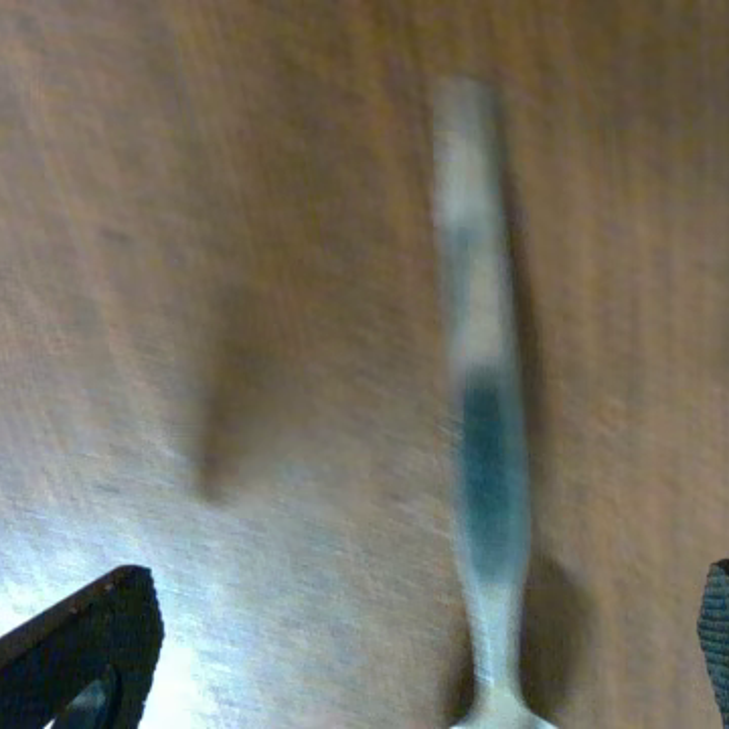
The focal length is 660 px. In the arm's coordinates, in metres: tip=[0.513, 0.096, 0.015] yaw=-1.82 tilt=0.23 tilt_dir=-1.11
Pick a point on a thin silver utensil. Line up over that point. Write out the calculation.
Thin silver utensil: pixel (495, 529)
Where the gripper would land: (408, 516)
Offset right in the image ≈ 0.017 m
Offset up in the image ≈ -0.004 m
Image right, in the arm's axes = (cos(yaw), sin(yaw)) = (cos(-1.82), sin(-1.82)) = (-0.247, -0.969)
Image up, in the arm's axes = (-sin(yaw), cos(yaw)) = (0.969, -0.247)
Move = offset right · image right + offset up · image up = 0.017 · (-0.247, -0.969) + (-0.004) · (0.969, -0.247) = (-0.008, -0.015) m
Target = tip + move = (0.513, 0.096) + (-0.008, -0.015) = (0.505, 0.081) m
Distance to move = √((-0.008)² + (-0.015)²) = 0.017 m
Lined up before moving (within 0.02 m)? 0.017 < 0.02, so yes
